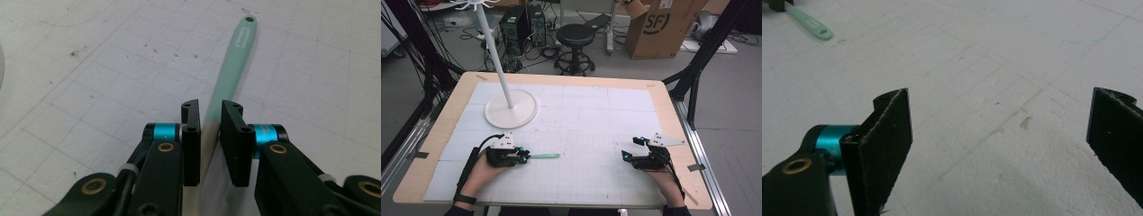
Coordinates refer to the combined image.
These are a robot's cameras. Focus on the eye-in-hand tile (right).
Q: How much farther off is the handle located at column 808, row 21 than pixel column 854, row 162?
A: 21.9cm
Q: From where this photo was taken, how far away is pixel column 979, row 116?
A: 17.4cm
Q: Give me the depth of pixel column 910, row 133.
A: 10.8cm
